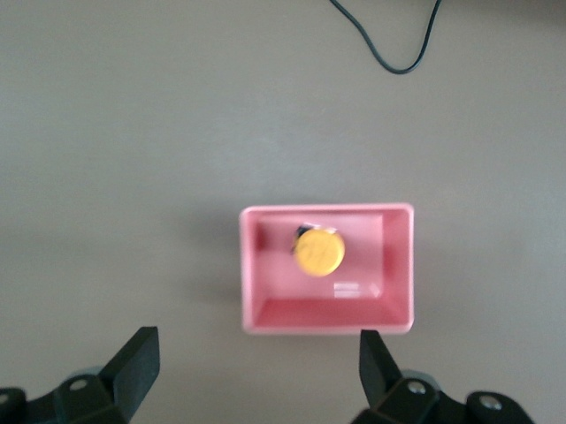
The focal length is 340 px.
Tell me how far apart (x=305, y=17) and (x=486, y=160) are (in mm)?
238

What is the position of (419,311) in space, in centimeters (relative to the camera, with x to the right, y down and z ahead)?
(14.2, 10.4, 36.1)

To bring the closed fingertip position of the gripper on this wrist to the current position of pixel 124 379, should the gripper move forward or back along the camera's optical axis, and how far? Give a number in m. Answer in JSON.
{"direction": "back", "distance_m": 0.048}

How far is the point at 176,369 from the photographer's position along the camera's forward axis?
1.228ft

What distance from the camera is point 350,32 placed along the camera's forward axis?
1.143 feet

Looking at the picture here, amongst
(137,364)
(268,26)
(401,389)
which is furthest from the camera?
(268,26)

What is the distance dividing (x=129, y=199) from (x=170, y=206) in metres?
0.045

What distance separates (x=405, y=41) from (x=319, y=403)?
39.3cm

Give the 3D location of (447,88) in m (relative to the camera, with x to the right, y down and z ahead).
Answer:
(0.166, -0.128, 0.348)

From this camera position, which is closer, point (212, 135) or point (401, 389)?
point (401, 389)

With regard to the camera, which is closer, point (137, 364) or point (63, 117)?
point (137, 364)

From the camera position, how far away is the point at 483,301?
1.175 ft

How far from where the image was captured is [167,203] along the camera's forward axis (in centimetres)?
36.5

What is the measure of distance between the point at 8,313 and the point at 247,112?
345mm

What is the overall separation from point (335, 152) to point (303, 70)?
9.1 centimetres

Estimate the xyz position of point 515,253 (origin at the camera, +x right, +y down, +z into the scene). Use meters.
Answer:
(0.240, 0.042, 0.354)

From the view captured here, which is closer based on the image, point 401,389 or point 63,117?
point 401,389

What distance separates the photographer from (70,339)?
37.6 centimetres

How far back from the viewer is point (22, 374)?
38.0 centimetres

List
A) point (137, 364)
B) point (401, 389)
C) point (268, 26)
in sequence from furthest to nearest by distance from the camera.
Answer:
point (268, 26) → point (137, 364) → point (401, 389)

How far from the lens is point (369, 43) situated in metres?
0.345

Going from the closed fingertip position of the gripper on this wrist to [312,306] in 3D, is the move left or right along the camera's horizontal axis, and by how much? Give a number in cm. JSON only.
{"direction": "right", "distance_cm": 3.8}

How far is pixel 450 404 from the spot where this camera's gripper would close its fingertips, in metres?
0.086

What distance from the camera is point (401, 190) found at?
1.164ft

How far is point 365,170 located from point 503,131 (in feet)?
0.480

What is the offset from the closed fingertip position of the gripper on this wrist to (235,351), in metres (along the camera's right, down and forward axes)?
(-0.043, 0.090, 0.207)

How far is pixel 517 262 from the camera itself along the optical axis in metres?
0.355
